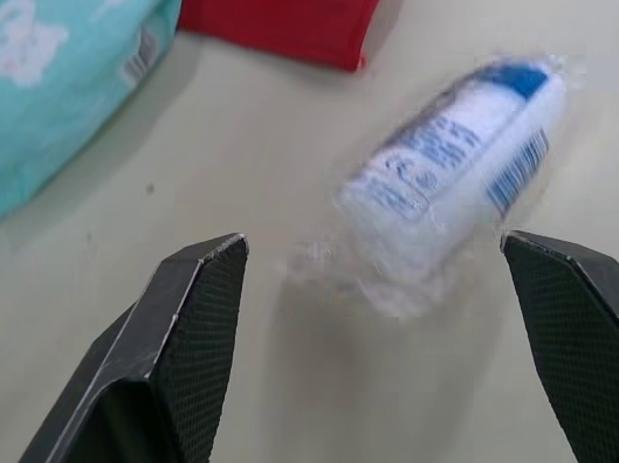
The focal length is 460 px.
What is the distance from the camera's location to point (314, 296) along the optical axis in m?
0.118

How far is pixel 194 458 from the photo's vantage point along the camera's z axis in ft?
0.223

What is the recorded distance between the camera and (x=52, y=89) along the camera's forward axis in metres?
0.135

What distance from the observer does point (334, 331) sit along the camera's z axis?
0.377 ft

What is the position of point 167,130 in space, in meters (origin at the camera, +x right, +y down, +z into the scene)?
(-0.045, -0.033, 0.149)

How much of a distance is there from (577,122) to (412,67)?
5.4cm

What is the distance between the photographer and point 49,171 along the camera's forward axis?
0.142m

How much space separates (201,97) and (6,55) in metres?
0.055

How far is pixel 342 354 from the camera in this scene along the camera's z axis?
113 mm

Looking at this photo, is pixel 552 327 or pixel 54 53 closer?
pixel 552 327

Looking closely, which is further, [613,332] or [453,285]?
[453,285]

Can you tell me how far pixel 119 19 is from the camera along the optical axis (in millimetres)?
143

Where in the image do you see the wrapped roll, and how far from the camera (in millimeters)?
(454,175), 112 millimeters

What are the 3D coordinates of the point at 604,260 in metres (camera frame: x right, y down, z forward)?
(0.049, 0.005, 0.074)

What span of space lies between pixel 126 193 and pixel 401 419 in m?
0.099

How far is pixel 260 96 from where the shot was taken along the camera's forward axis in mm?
152

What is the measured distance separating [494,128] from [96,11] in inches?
4.84

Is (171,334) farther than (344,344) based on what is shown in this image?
No
